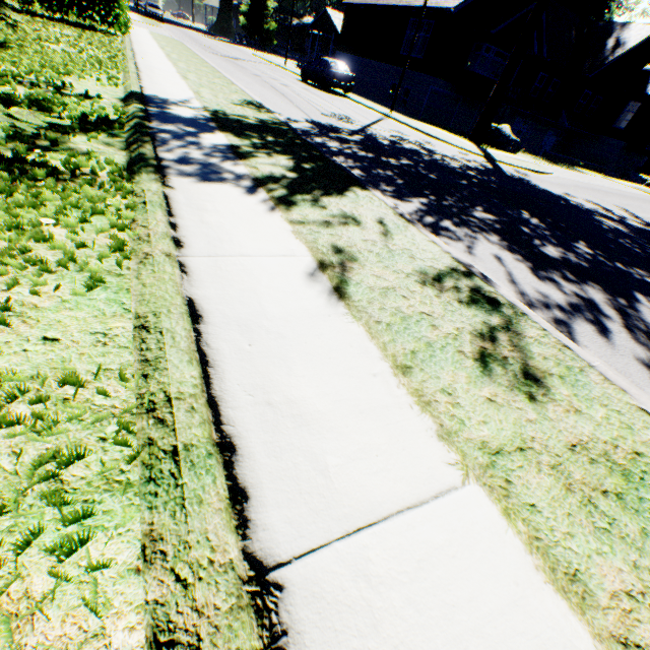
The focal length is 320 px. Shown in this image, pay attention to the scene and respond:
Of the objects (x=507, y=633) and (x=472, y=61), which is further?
(x=472, y=61)

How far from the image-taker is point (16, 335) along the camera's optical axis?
5.88ft

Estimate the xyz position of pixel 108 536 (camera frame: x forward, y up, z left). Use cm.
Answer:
(123, -80, 82)

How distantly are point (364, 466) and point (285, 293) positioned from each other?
56.7 inches

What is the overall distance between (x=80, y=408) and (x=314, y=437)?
1.14 metres

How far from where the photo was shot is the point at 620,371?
3129 mm

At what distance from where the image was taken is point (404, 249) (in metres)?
3.82

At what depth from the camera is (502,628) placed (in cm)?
123

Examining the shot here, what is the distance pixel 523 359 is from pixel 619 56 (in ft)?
131

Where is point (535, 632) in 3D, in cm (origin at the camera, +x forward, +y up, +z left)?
(125, -118, -81)

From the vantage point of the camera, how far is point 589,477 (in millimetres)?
1883

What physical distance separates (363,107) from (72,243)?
2103 cm

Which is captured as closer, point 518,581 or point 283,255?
point 518,581

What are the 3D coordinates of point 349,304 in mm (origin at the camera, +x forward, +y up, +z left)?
(2650, 170, -203)

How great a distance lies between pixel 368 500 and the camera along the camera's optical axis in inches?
58.1

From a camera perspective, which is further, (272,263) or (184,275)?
(272,263)

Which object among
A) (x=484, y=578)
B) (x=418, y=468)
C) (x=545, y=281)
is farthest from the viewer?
(x=545, y=281)

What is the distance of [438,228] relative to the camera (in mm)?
5129

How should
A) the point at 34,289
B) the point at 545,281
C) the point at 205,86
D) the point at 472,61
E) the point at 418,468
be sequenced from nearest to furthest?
the point at 418,468 → the point at 34,289 → the point at 545,281 → the point at 205,86 → the point at 472,61

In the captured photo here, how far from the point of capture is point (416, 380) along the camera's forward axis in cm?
215

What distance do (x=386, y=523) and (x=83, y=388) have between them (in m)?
1.61

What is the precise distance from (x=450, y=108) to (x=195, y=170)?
28.7 m

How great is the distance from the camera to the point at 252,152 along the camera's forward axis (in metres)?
5.37
